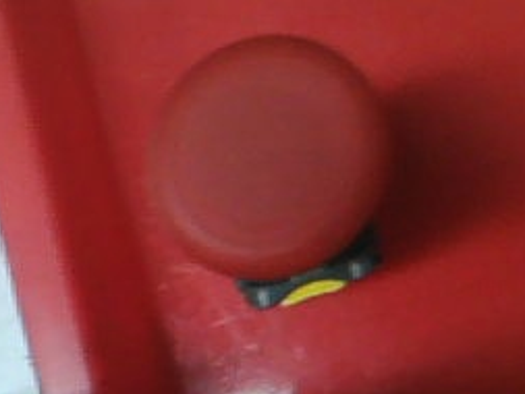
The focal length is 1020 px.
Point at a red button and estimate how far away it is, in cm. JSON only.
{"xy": [272, 139], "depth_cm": 15.9}
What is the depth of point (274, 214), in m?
0.159
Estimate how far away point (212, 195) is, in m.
0.162
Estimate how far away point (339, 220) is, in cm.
15.8
